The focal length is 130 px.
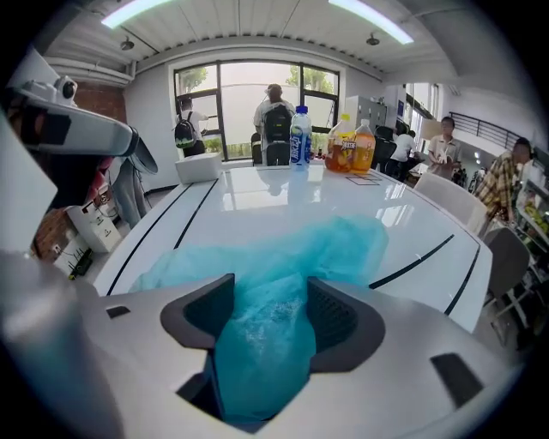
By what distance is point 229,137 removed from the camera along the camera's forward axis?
249.9cm

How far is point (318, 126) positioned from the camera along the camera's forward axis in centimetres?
267.9

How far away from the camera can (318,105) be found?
2396mm

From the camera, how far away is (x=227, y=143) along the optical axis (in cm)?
256.2

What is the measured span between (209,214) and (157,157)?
3274 mm

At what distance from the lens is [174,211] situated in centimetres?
22.5

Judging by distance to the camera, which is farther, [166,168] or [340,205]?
[166,168]

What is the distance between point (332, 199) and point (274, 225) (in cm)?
14.6

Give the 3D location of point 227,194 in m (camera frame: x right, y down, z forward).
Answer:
(-0.097, -0.050, 0.278)

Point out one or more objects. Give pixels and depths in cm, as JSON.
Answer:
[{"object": "blue-label bottle", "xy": [298, 138], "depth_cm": 36.7}]

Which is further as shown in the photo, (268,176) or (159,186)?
(159,186)

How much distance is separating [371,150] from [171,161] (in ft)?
10.670

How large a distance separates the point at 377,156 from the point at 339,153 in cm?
198.0

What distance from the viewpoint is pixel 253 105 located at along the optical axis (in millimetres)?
2224

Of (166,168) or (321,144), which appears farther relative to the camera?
(321,144)

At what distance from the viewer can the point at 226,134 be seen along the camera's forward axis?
96.14 inches

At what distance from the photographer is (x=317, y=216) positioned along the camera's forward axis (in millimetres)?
204

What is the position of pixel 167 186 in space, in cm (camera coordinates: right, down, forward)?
(-239.7, -69.6, 250.6)
